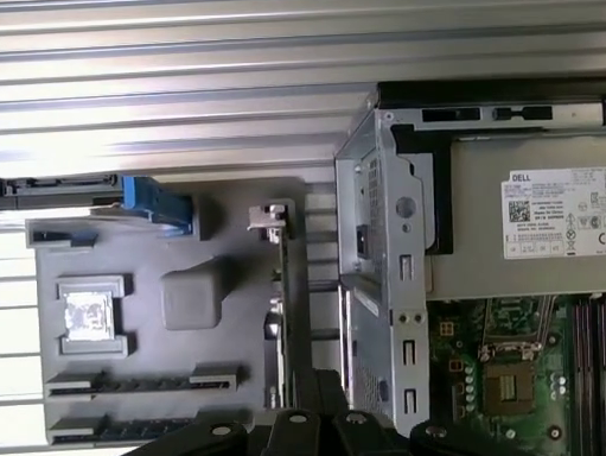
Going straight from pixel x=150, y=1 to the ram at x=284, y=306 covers 269 mm.
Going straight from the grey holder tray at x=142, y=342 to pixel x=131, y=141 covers 160 mm.
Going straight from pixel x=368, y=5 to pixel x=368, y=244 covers 200 mm.
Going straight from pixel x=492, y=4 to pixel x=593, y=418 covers 341 mm.
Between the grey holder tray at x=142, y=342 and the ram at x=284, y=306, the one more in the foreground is the ram.
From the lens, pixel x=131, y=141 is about 373 mm away.
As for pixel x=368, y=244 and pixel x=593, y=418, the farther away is pixel x=593, y=418.
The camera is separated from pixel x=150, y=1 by 375 mm.
